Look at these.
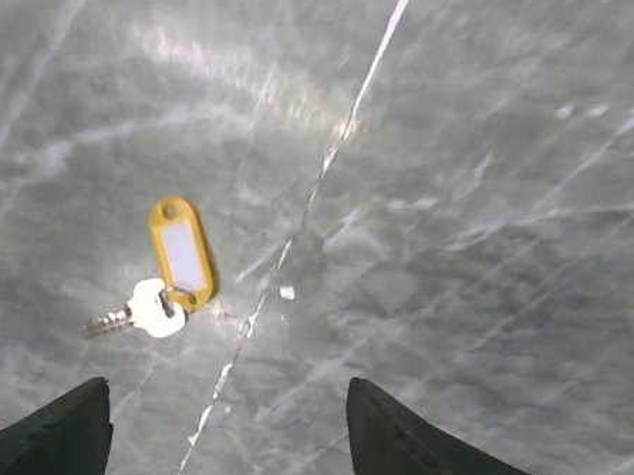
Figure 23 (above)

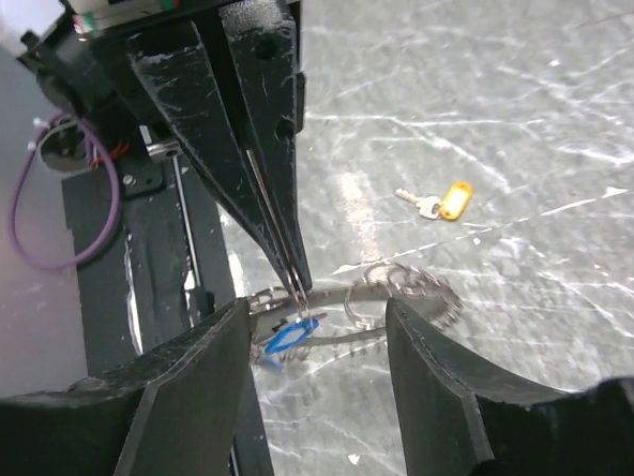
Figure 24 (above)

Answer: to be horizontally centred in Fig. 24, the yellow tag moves left.
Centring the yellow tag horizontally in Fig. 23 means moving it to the right.
